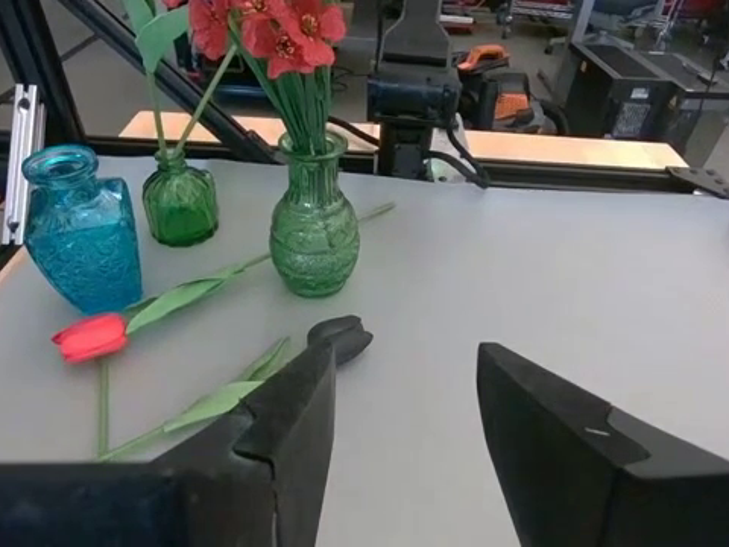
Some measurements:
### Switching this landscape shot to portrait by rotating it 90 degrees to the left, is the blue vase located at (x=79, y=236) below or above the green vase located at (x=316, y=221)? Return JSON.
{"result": "below"}

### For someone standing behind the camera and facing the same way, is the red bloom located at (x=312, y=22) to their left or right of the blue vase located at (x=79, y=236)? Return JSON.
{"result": "right"}

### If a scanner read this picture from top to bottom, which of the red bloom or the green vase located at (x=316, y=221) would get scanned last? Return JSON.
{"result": "the green vase"}

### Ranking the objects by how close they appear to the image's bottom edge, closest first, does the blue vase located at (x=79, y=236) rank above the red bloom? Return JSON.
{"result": "yes"}

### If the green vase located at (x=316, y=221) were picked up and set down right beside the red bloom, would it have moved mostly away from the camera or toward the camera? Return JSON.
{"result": "toward the camera"}

